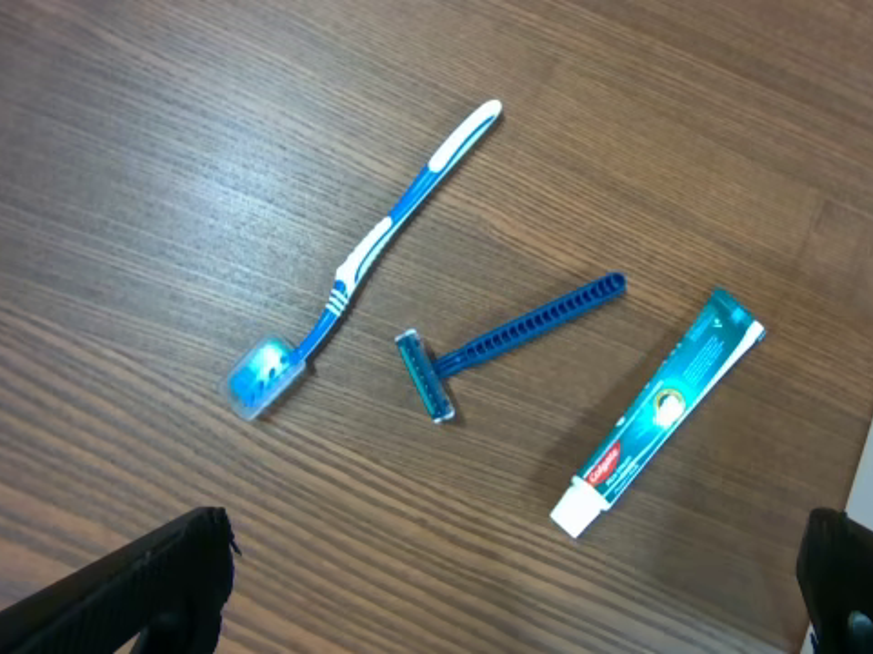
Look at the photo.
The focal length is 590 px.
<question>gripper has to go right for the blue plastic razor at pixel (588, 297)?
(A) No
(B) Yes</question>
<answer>B</answer>
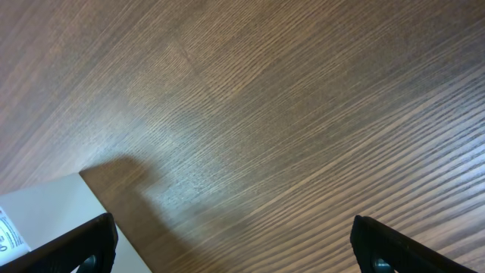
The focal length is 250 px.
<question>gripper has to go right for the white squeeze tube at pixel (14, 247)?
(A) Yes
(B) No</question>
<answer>B</answer>
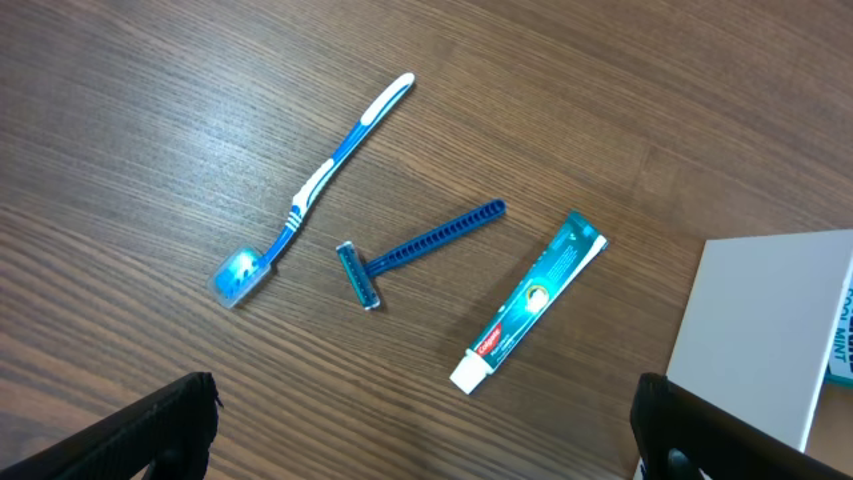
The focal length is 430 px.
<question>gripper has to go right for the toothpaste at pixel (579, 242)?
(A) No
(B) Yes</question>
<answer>B</answer>
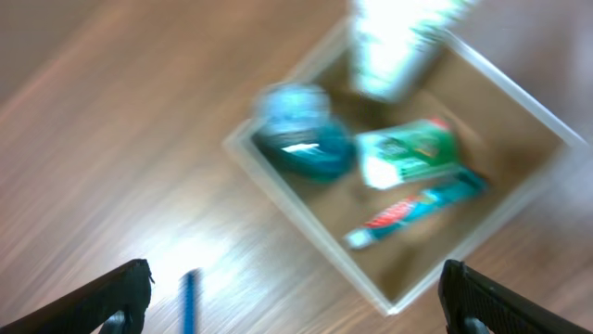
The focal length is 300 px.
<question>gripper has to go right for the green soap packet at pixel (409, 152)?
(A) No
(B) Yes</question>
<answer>B</answer>
